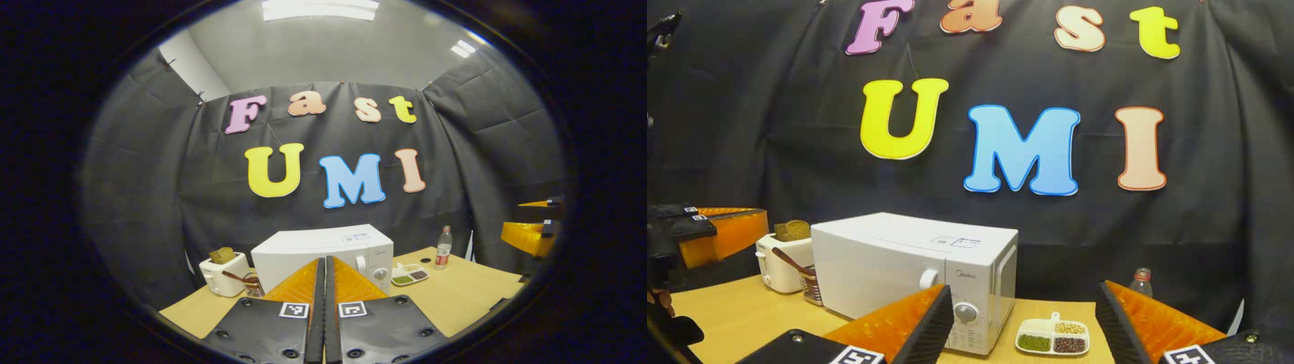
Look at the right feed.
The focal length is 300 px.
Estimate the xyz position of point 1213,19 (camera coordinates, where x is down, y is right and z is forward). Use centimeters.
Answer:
(-70.1, 87.4, 62.9)

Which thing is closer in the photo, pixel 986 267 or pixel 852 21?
pixel 986 267

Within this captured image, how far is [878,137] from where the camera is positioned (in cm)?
97.3

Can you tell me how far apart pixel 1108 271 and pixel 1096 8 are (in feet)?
3.442

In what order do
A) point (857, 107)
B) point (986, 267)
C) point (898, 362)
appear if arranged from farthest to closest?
point (857, 107) → point (986, 267) → point (898, 362)

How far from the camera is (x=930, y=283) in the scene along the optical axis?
453mm

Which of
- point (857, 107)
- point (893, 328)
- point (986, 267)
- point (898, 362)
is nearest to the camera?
point (898, 362)

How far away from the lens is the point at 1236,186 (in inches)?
24.22

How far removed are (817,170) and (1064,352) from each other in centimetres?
104.0

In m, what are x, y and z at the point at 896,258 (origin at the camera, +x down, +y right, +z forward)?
(0.155, -0.138, 0.495)

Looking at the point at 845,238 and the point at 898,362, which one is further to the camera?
the point at 845,238

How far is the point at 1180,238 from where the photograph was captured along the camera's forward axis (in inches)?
27.22

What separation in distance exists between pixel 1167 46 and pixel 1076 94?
42.2 centimetres

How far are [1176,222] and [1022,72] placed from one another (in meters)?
0.731

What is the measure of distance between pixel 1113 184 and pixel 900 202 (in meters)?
0.680

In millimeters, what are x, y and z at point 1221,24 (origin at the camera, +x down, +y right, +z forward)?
(-654, 870, 593)

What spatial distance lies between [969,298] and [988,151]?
545mm

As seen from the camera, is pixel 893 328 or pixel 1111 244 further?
pixel 1111 244

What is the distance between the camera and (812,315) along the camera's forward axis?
0.531 meters

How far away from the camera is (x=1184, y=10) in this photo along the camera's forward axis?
704 millimetres

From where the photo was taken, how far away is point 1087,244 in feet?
2.620

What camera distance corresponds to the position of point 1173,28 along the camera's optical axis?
721 mm

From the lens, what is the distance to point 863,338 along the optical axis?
0.096 meters
